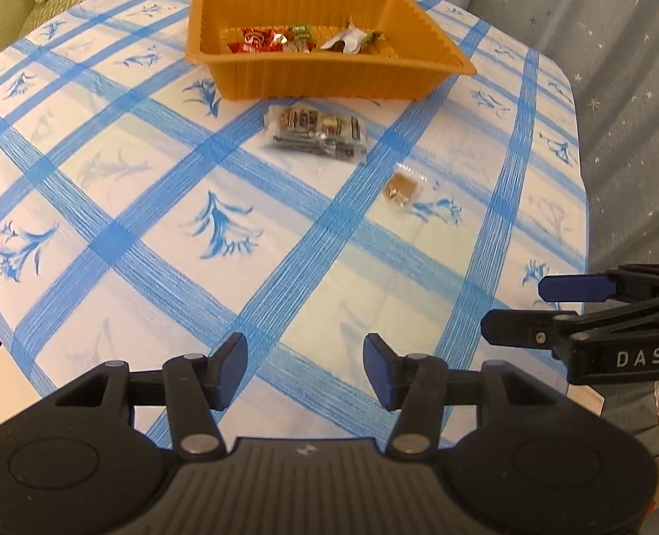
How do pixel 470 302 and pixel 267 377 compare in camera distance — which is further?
pixel 470 302

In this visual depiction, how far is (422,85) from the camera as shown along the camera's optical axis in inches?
12.98

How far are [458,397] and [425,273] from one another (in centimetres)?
17.1

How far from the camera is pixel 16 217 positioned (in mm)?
207

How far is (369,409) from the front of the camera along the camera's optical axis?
0.666 ft

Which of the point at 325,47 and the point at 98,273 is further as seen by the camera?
the point at 325,47

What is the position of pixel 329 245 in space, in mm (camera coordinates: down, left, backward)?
(-15, 0, -251)

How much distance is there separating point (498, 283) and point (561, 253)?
9.8cm

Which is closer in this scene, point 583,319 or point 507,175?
point 583,319

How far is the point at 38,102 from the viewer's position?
0.870 feet

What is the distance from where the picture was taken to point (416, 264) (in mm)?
258

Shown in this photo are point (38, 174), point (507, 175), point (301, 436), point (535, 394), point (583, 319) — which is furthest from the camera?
point (507, 175)

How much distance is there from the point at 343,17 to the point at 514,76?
0.284 m

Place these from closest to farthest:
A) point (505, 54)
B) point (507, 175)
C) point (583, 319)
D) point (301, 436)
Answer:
point (583, 319) < point (301, 436) < point (507, 175) < point (505, 54)

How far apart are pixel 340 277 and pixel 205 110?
0.654 ft

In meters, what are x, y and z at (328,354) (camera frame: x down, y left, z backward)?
(0.053, 0.000, -0.215)

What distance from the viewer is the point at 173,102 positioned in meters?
0.292

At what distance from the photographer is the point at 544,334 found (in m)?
0.148

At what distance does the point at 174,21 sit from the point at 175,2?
7.6cm

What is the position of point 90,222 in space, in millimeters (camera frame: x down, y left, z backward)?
(-32, 175, -221)

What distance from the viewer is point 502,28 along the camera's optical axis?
62.8 centimetres

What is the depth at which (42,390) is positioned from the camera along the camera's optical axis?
16.5 cm

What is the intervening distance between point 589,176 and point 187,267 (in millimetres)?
1012
